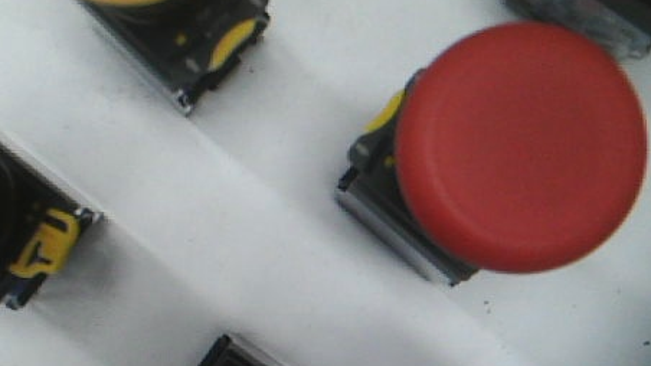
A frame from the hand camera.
1. Not the length, the width: how wide is the red button near (523, 128)? Answer in mm.
38 millimeters
